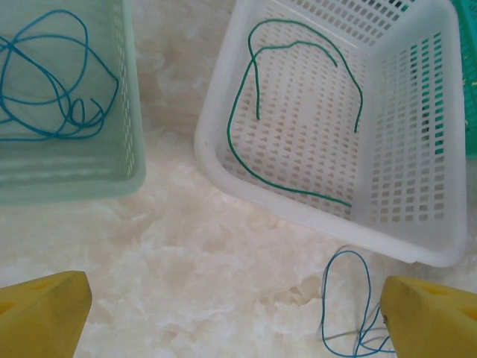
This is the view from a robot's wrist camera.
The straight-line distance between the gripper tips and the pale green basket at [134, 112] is 16.2 cm.
